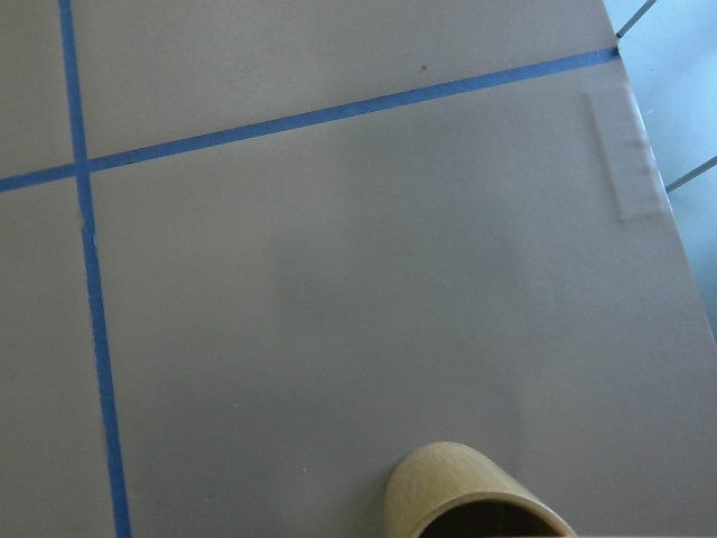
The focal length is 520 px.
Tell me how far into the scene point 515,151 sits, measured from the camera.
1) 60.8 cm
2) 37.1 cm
2
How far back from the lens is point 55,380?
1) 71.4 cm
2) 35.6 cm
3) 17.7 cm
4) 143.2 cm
2
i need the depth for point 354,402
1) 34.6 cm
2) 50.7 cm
1
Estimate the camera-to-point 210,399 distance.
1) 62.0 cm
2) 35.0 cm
2
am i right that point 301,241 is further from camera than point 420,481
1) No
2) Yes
2
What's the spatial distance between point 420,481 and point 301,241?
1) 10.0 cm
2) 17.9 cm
2
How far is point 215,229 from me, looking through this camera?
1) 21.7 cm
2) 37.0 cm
2
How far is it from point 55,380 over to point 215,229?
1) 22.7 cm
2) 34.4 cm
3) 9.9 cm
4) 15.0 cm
4
